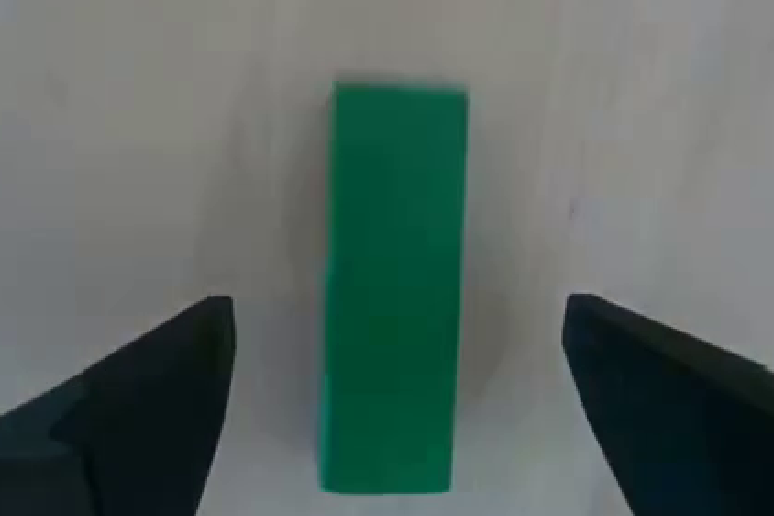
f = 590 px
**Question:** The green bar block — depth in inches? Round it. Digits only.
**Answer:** 4

